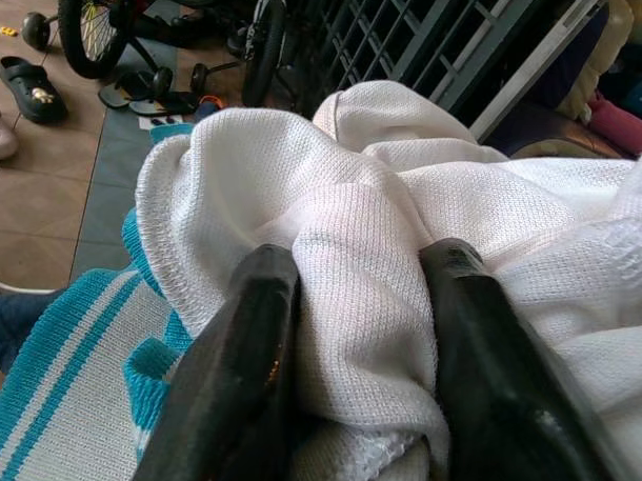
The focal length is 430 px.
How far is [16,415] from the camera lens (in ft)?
0.296

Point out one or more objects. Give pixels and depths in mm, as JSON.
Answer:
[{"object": "teal-striped towel", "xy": [60, 406], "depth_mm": 93}]

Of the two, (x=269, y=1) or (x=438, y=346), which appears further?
(x=269, y=1)

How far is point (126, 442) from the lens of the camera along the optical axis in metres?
0.090

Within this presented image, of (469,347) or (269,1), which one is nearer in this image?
(469,347)

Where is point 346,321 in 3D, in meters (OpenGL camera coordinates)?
(0.004, -0.013, -0.068)

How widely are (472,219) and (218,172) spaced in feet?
0.210

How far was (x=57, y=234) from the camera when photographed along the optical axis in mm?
899

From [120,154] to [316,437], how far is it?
3.836 feet

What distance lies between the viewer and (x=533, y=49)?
3.036 ft

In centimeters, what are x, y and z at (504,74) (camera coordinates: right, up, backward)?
(42.3, 38.4, -97.3)

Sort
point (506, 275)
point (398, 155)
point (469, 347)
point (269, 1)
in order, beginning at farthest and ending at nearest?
point (269, 1), point (398, 155), point (506, 275), point (469, 347)

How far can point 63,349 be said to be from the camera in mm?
98

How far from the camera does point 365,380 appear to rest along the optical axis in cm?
6.4

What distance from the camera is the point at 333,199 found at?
0.296 ft

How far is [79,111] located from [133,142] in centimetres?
16.1

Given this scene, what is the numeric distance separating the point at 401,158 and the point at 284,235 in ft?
0.189

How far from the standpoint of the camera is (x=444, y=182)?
11.7cm
